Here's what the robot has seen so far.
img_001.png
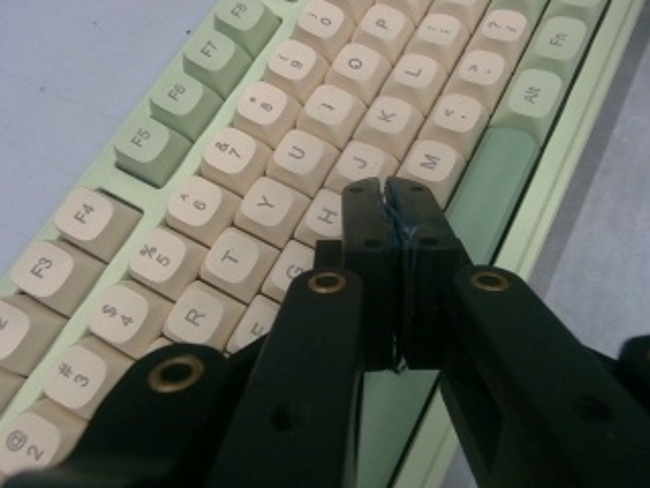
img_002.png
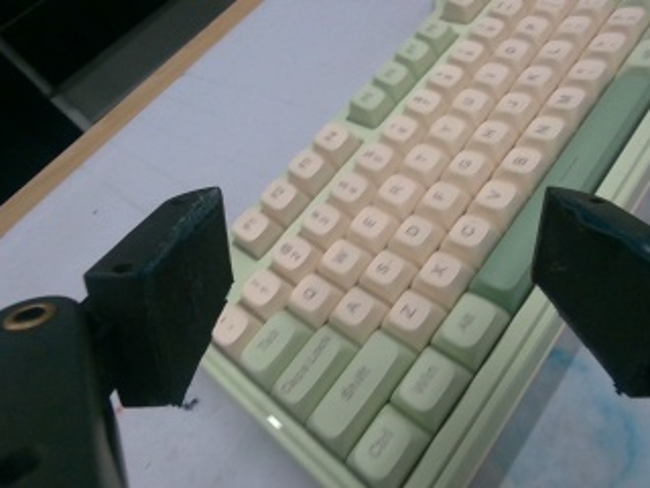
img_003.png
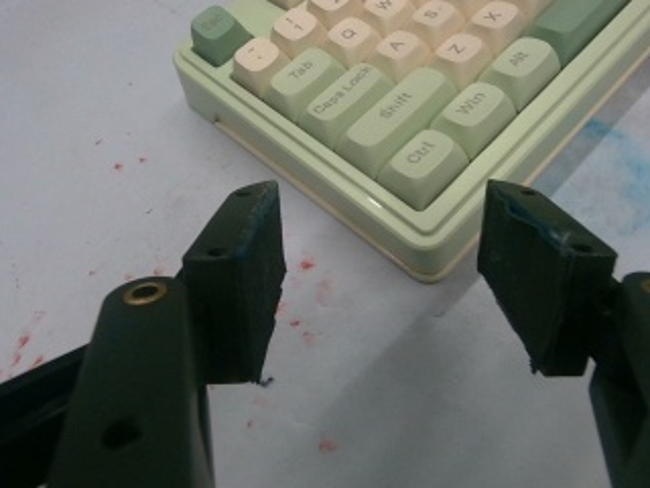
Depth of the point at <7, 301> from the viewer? 183 mm.
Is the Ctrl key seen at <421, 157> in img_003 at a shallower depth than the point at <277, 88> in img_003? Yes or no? Yes.
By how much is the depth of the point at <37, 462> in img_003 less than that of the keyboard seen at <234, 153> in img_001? 69 mm.
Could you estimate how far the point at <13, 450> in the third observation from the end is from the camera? 117 mm.
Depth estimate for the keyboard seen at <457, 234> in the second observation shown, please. 161 mm.
